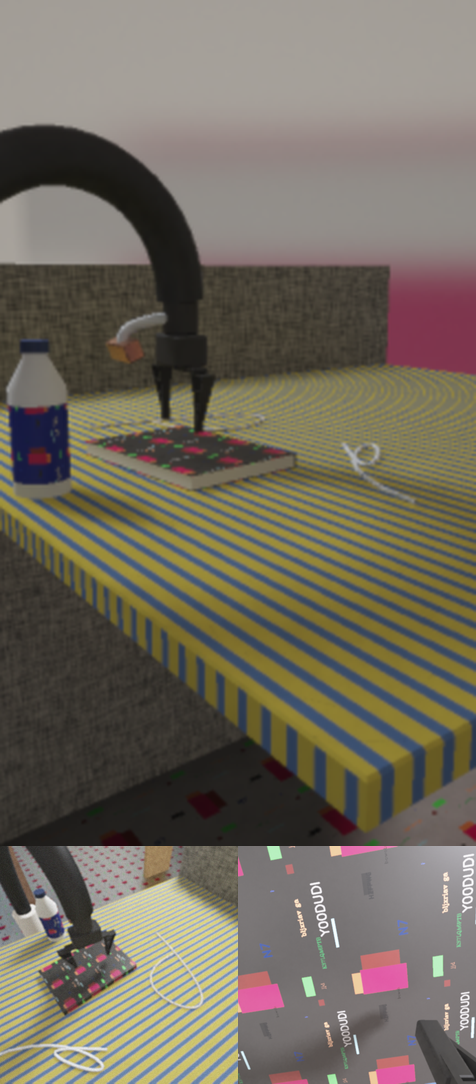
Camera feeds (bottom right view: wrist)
- more remote of the point at (x=363, y=1070) and the book at (x=343, y=958): point at (x=363, y=1070)
- the point at (x=286, y=851) depth estimate (cm): 9.8
- the point at (x=240, y=1036) depth value (cm): 13.1
- the point at (x=444, y=919) depth estimate (cm): 11.4
- the point at (x=240, y=1058) z distance from camera (cm): 13.7
- spatial distance the book at (x=343, y=958) to the point at (x=240, y=1036) (cm): 7.9
